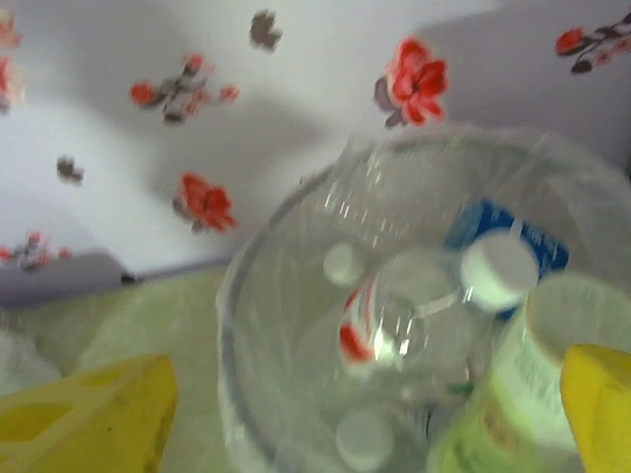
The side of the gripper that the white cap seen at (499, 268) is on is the right.
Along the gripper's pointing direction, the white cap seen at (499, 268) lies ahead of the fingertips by four inches.
